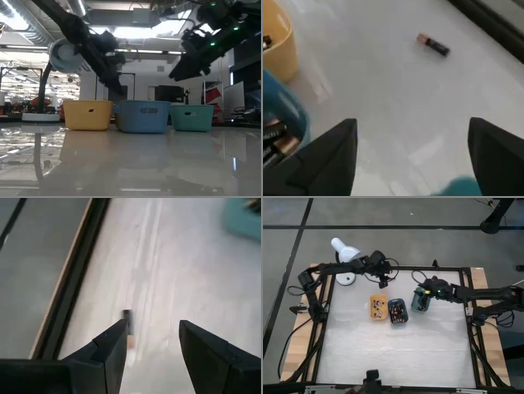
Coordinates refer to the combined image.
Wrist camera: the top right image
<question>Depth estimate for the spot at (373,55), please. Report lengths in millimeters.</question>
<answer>Around 332 millimeters.</answer>
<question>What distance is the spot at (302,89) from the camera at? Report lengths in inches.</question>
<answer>Around 11.9 inches.</answer>
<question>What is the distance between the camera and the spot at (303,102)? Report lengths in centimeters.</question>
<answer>Around 29.2 centimeters.</answer>
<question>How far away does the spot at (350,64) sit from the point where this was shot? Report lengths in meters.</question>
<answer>Around 0.324 meters.</answer>
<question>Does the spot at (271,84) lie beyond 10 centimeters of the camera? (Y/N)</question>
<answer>Y.</answer>
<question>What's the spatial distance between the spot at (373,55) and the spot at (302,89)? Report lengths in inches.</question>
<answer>Around 3.6 inches.</answer>
